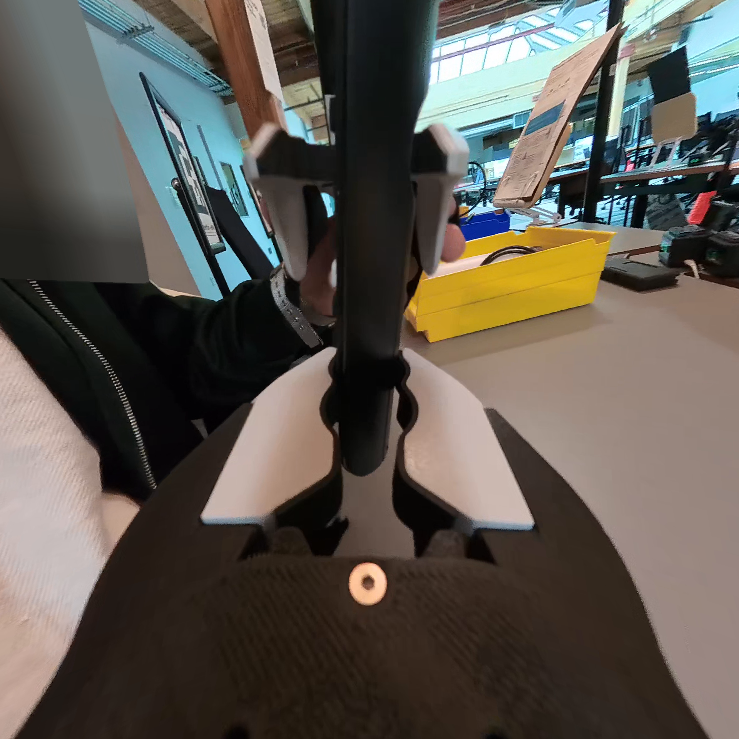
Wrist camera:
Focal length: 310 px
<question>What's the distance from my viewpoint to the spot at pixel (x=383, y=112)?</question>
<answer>6.8 cm</answer>
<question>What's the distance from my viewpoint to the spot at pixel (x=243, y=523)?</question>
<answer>6.3 cm</answer>
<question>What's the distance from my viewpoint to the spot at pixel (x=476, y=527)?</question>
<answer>6.4 cm</answer>
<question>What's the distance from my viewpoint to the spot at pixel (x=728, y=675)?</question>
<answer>13.6 cm</answer>
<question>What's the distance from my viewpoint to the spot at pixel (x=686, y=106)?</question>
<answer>178.8 cm</answer>
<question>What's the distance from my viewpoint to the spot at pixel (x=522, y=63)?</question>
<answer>499.9 cm</answer>
